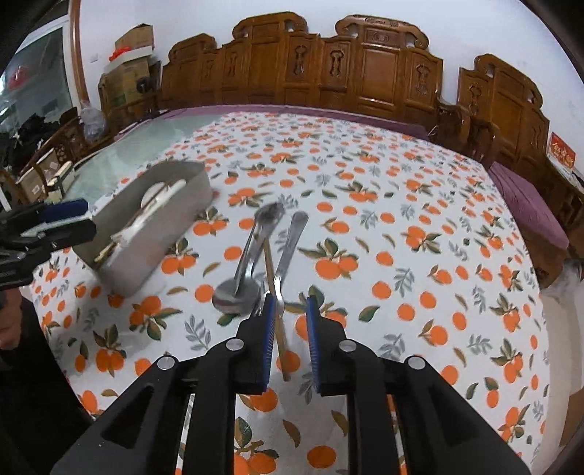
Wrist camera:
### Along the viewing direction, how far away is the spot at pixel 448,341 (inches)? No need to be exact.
The camera is 7 inches from the spot at pixel 448,341.

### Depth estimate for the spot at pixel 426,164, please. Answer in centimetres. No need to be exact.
Roughly 41 centimetres.

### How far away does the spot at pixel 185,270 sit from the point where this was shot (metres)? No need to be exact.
Around 0.23 metres.

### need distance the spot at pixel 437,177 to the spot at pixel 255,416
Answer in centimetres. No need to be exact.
About 48 centimetres, straight-line.

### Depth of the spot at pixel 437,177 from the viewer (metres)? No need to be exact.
About 0.37 metres.

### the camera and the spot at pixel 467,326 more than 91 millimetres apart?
Yep.

